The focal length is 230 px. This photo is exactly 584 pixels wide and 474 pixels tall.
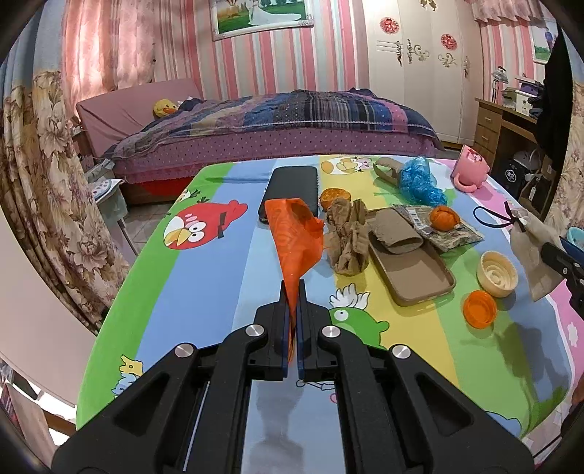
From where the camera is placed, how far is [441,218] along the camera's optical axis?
0.238 metres

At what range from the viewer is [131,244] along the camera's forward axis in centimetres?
84.1

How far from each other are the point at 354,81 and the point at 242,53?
151.7cm

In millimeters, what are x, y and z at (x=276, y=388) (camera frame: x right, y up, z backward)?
(-11, -117, -139)

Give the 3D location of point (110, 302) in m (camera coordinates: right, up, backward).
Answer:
(-0.619, -0.239, -0.556)

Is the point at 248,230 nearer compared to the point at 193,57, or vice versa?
the point at 248,230

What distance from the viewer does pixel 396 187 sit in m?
0.352

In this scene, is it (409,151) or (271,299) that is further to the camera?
(409,151)

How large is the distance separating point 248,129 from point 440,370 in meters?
1.160

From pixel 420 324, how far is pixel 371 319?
0.047 metres

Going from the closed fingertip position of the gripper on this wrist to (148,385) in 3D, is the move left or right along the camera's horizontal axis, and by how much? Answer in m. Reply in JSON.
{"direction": "left", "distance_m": 0.043}

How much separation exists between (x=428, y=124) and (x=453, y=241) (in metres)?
1.072

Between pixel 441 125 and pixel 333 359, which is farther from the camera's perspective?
pixel 441 125

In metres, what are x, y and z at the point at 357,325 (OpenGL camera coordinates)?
(0.056, -0.080, -0.176)

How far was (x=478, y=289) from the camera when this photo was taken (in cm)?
17.7

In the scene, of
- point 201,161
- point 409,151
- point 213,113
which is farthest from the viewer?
point 213,113

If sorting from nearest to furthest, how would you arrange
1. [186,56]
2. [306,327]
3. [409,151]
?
[306,327] → [409,151] → [186,56]

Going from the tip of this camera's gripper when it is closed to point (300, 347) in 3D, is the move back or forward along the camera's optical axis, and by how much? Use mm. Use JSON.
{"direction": "back", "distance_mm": 57}

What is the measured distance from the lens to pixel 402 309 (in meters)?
0.180

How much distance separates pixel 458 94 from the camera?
1707 millimetres

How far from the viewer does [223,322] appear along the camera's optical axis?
18.9 centimetres

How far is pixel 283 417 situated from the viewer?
0.120 m

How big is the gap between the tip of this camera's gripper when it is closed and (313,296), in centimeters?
8.2

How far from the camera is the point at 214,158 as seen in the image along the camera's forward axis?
113.6cm

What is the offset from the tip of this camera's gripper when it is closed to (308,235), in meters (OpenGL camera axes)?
(0.011, 0.032, -0.014)

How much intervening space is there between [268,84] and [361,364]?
3.159 meters

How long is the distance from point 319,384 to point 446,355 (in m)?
0.111
